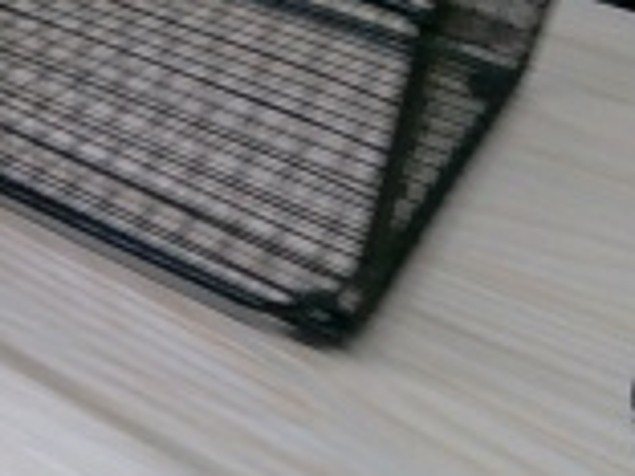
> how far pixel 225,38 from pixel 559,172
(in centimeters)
Around 14.6 centimeters, point to point.
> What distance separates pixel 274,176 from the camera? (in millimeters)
The camera is 312 millimeters from pixel 274,176.
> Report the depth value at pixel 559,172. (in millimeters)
I'd say 359 millimeters.
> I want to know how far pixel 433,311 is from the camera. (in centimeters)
Close to 28.0 centimeters.
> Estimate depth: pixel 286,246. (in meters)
0.284 meters or so.
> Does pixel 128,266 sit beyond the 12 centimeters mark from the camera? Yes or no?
Yes.
